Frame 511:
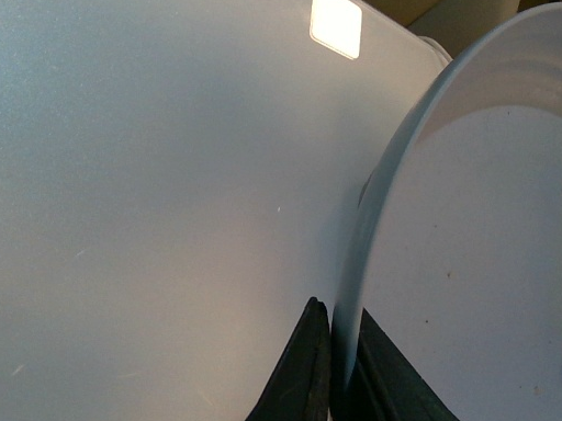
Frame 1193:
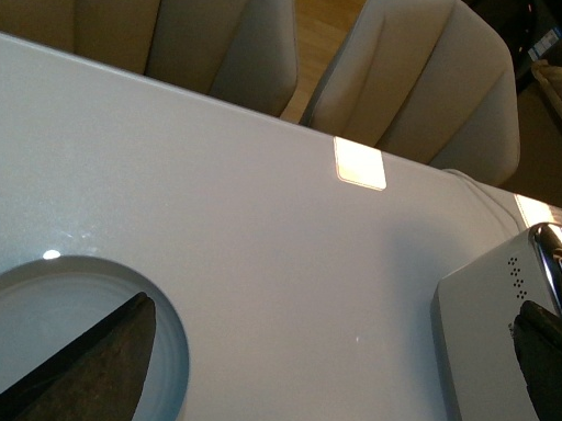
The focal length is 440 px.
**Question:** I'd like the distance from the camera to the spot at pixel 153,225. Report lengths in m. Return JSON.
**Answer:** {"estimate_m": 0.500}

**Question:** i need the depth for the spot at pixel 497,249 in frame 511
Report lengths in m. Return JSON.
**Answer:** {"estimate_m": 0.138}

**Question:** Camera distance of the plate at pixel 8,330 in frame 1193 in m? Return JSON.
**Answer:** {"estimate_m": 0.374}

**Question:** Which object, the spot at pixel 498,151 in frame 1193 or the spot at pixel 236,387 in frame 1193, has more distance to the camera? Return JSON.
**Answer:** {"estimate": "spot at pixel 498,151 in frame 1193"}

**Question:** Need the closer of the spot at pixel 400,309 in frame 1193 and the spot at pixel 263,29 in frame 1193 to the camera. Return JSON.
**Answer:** {"estimate": "spot at pixel 400,309 in frame 1193"}

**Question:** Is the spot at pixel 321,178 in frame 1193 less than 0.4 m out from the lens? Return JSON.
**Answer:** {"estimate": false}

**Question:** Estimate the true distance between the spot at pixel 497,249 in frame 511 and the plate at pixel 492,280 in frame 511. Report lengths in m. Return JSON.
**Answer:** {"estimate_m": 0.010}

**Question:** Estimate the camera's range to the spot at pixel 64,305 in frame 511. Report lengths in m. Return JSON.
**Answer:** {"estimate_m": 0.333}

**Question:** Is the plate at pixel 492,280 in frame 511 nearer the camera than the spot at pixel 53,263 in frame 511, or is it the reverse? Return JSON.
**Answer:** {"estimate": "plate at pixel 492,280 in frame 511"}

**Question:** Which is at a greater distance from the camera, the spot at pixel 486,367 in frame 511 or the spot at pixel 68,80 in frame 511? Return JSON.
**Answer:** {"estimate": "spot at pixel 68,80 in frame 511"}

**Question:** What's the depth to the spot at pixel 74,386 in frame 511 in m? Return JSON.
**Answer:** {"estimate_m": 0.325}

